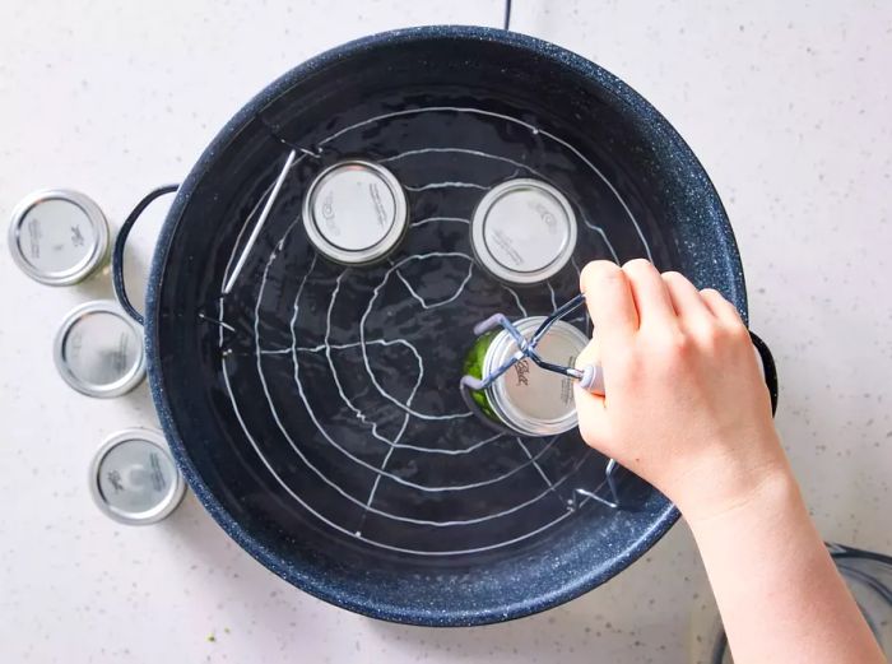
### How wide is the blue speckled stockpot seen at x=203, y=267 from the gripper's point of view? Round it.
~0.37 m

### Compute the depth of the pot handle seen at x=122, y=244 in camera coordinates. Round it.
~0.82 m

